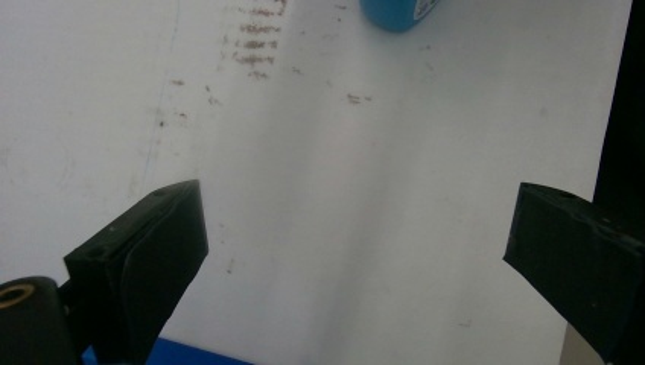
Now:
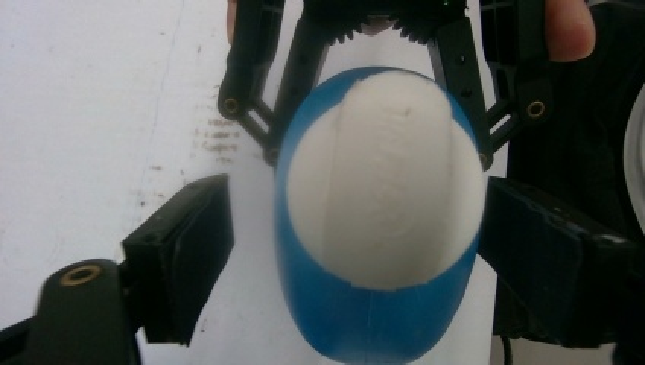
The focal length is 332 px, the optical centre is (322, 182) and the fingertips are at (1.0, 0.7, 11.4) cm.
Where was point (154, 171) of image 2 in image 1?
[175, 86]
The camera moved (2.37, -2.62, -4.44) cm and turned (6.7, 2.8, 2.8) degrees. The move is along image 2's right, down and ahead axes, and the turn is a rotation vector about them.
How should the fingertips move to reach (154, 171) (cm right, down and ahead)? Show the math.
Match in image 1: (175, 86)
Lens distortion: small
Without the rotation = (175, 86) rotated by (-6.7, -2.8, -2.8) degrees = (156, 133)
Parallax in y = 133 - 171 = -38 px
Pixels from centre = 133 - 182 = -49 px
Depth = (focal length × move down - pixels from centre × move ahead) / parallax = (332 × (-2.62) - (-49) × (-4.44)) / (-38) = (-869.84 - 217.56) / (-38) = -1087.4 / (-38) = 28.6 cm
Right of the camera ≈ -14.6 cm
Down from the camera ≈ -1.0 cm
From the fingertips = (right, down, depth) - fingertips = (-14.6, -1.0, 28.6) - (1.0, 0.7, 11.4) = (-15.6, -1.7, 17.2) cm
Would the fingertips close on that exact spot? no
